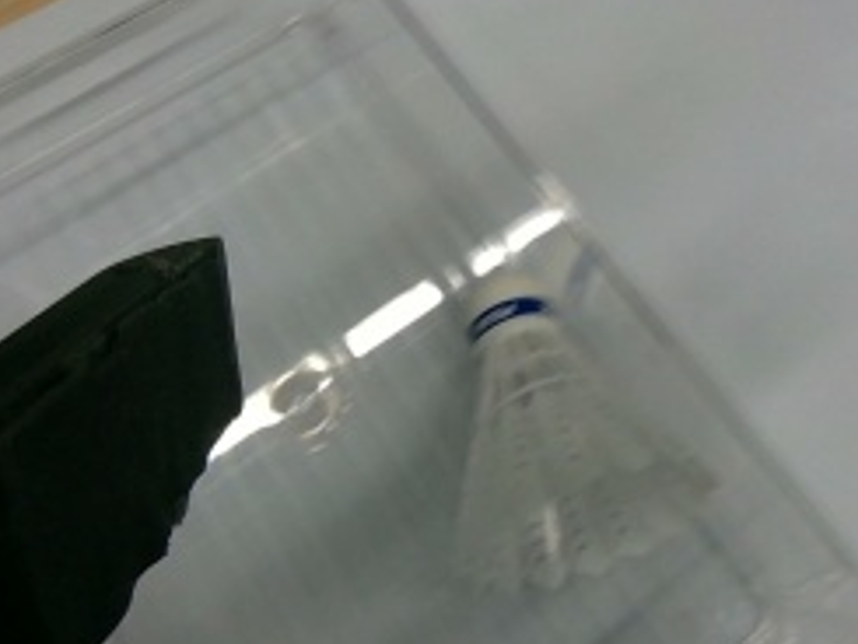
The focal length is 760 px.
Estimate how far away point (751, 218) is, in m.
0.24
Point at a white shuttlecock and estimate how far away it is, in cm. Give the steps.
Position in the image: (583, 488)
Opposite edges: (459, 519), (603, 386)
Size in the image = √((603 - 459)² + (519 - 386)²) = 196 px
Actual size ≈ 5.5 cm
Depth = focal length · actual size / size in the image = 760 · 5.5 / 196 = 21.3 cm
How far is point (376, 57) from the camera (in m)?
0.27
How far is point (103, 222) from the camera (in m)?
0.24
